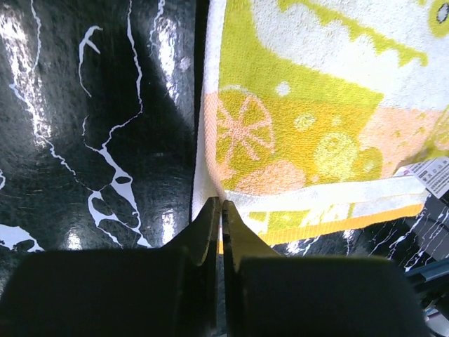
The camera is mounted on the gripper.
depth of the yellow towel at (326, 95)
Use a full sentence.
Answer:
The range from the camera to the yellow towel at (326, 95) is 15.4 centimetres.
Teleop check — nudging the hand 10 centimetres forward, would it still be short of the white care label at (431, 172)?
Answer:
no
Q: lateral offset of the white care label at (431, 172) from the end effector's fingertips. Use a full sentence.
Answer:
The left/right gap between the gripper fingers and the white care label at (431, 172) measures 17.2 centimetres to the right.
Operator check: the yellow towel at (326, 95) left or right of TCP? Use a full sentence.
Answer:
Relative to the end effector, the yellow towel at (326, 95) falls on the right.
